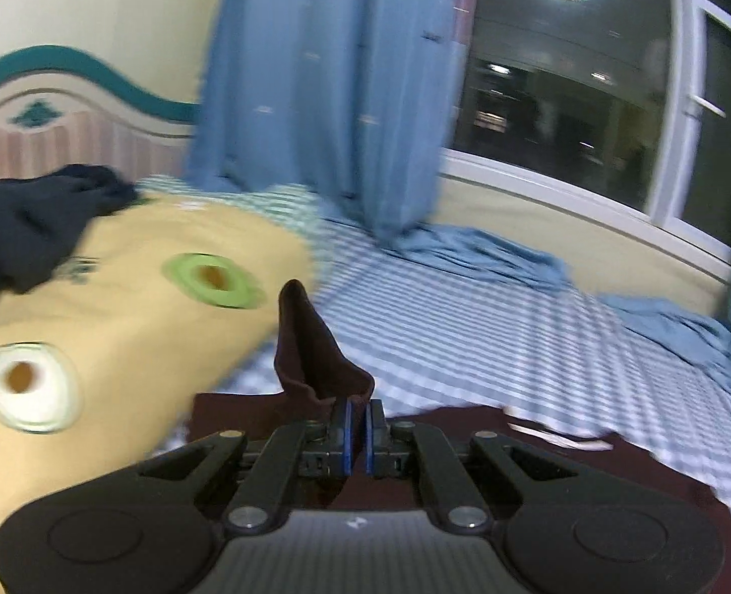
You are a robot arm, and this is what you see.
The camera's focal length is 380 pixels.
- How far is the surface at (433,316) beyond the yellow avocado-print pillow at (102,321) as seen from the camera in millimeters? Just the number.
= 411
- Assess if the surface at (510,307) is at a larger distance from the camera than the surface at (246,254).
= Yes.
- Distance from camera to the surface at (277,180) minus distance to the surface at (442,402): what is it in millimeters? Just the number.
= 775
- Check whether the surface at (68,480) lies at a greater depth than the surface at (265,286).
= No.
